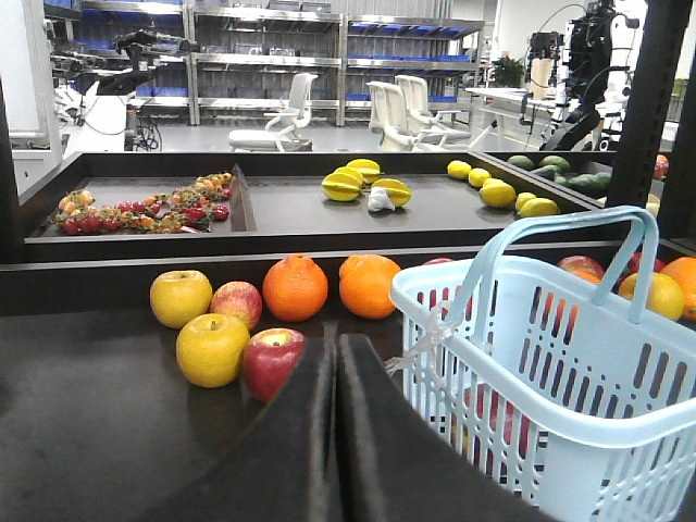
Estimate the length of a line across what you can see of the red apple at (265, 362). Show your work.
True size ≈ 7.6 cm
Endpoints: (249, 389), (287, 328)
Size in the image = sqrt((287 - 249)^2 + (389 - 328)^2) = 72 px
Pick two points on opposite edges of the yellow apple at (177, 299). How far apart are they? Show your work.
True size ≈ 7.8 cm
Endpoints: (150, 299), (211, 299)
Size in the image = 211 - 150 = 61 px
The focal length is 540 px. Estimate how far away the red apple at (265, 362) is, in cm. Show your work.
Depth = focal length * true size / size in the image = 540 * 7.6 / 72 = 57.0 cm
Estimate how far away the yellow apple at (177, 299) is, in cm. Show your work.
Depth = focal length * true size / size in the image = 540 * 7.8 / 61 = 69.0 cm
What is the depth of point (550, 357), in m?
0.603
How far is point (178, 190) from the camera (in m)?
1.289
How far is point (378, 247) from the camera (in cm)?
95.5
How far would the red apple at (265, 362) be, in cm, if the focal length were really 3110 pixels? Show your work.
Depth = focal length * true size / size in the image = 3110 * 7.6 / 72 = 328.3 cm
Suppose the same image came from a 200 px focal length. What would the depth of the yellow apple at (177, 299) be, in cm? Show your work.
Depth = focal length * true size / size in the image = 200 * 7.8 / 61 = 25.6 cm
